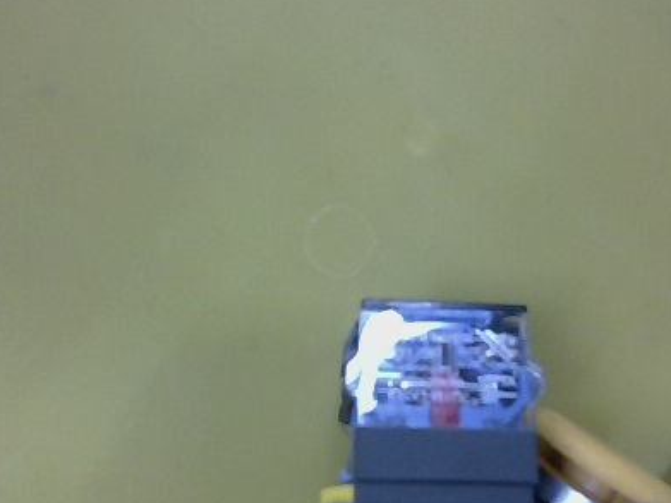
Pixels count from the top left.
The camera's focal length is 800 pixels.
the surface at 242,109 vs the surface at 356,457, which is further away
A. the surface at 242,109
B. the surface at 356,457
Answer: A
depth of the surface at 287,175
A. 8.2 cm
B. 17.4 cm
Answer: B
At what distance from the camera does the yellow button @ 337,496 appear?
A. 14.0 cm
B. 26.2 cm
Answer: A
